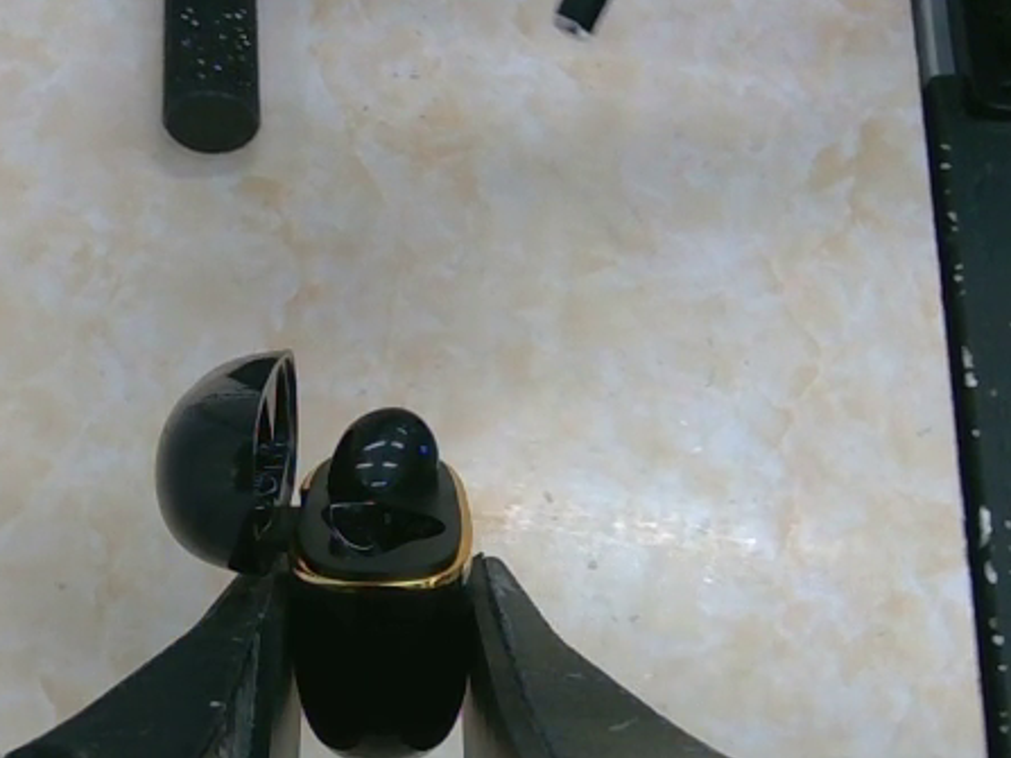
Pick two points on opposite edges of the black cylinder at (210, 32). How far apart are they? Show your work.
Real span ~ 3.6 cm
Opposite edges: (166, 32), (256, 32)
Span in pixels = 256 - 166 = 90 px
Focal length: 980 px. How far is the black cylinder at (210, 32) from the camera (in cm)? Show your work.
Distance from the camera = focal length * real span / span in pixels = 980 * 3.6 / 90 = 39.2 cm
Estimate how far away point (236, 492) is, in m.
0.118
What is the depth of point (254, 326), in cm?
37.5
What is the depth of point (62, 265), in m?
0.383
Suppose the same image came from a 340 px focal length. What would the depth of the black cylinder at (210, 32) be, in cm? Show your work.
Distance from the camera = focal length * real span / span in pixels = 340 * 3.6 / 90 = 13.6 cm
